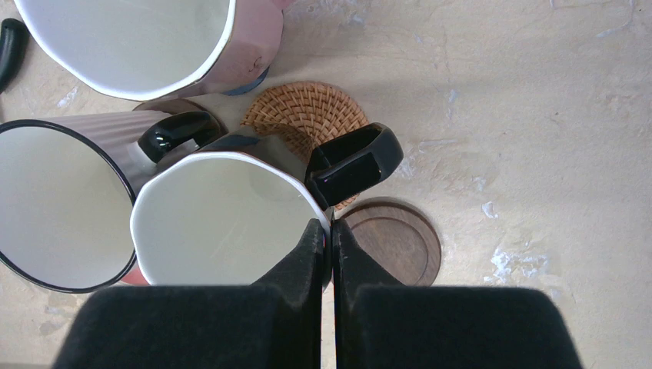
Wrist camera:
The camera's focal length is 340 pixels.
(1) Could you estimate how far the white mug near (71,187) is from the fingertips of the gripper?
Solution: 0.147 m.
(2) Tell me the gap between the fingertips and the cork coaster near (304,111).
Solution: 0.107 m.
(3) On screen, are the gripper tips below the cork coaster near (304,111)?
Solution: Yes.
